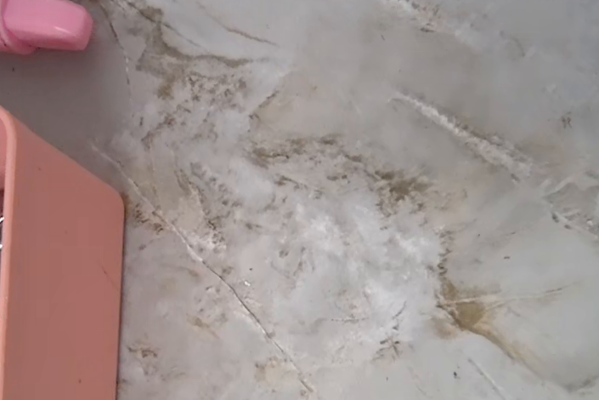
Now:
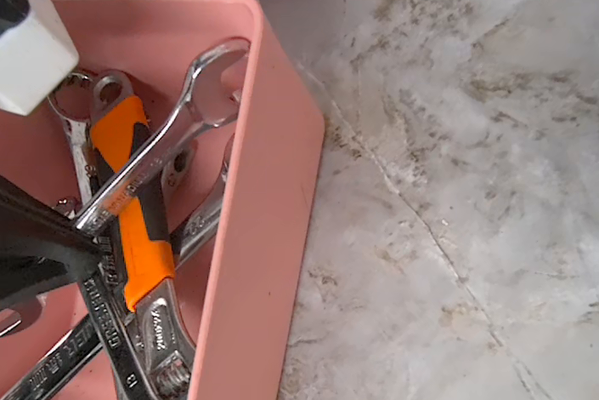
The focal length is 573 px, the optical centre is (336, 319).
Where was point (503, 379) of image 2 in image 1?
out of view
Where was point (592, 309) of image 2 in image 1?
[383, 346]
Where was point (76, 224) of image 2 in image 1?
out of view
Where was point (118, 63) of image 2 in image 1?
out of view
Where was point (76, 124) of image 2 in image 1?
out of view
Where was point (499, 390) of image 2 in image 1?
out of view
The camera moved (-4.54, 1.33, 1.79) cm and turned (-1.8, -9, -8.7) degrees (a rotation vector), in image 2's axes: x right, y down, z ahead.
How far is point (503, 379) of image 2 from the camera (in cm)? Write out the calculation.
Same point in image 1: out of view, so can't triangulate
Depth by eye ≈ 24.7 cm
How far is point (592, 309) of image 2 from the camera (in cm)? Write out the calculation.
Same point in image 1: (383, 346)
Lens distortion: small
Corrected for the turn = (383, 346) rotated by (1.8, 9, 8.7) degrees = (472, 342)
Parallax in x = 472 - 592 = -120 px
Pixels from centre = 472 - 336 = 136 px
Depth = (focal length × move right - pixels from centre × move ahead) / parallax = (573 × (-4.54) - 136 × 1.79) / (-120) = (-2601.42 - 243.44) / (-120) = -2844.86 / (-120) = 23.7 cm
